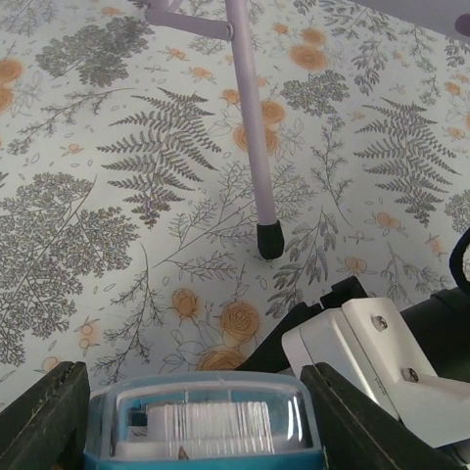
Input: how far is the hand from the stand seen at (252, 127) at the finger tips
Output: approximately 219 mm
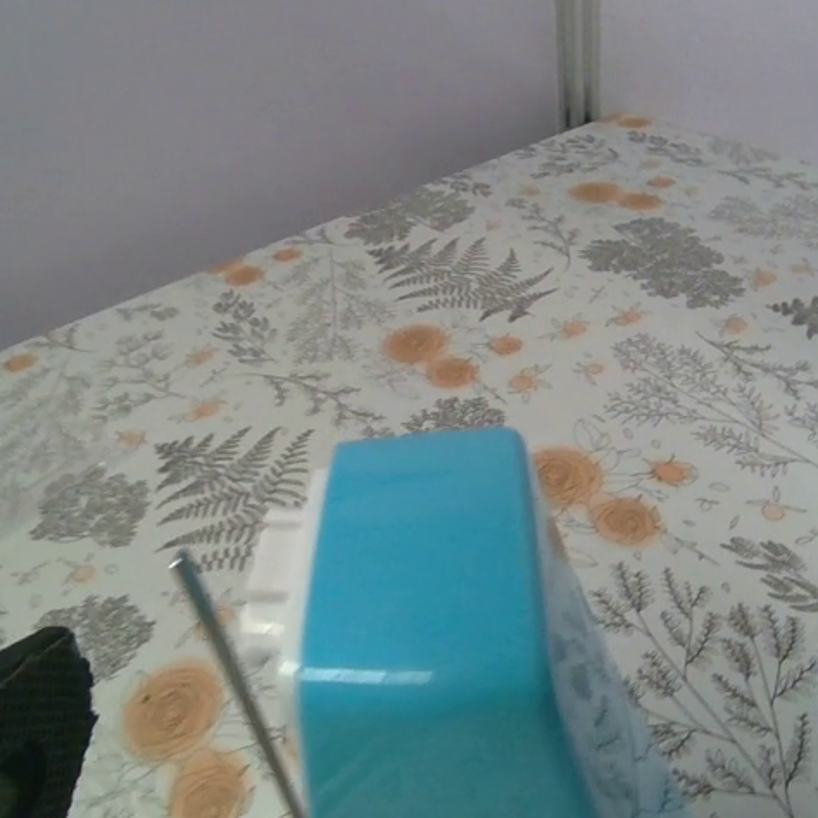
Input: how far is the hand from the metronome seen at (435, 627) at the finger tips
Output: approximately 26 mm
